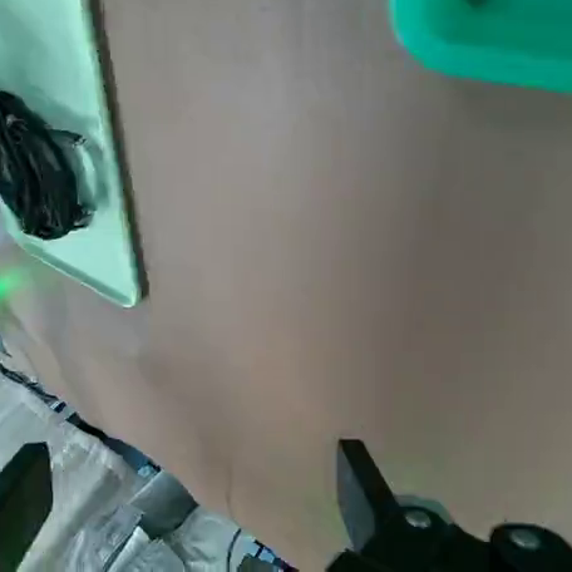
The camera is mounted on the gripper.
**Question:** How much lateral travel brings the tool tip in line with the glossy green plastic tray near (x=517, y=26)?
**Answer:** 142 mm right

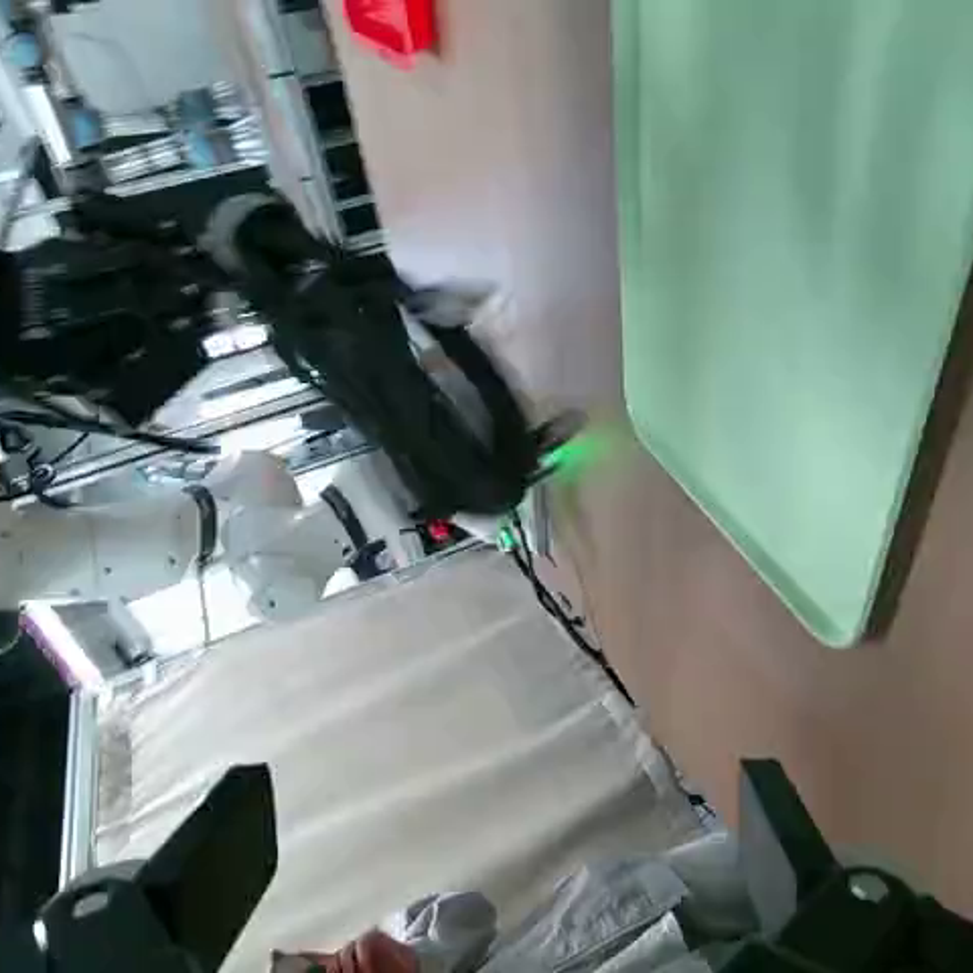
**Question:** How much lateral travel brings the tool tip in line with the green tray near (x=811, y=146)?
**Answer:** 120 mm right

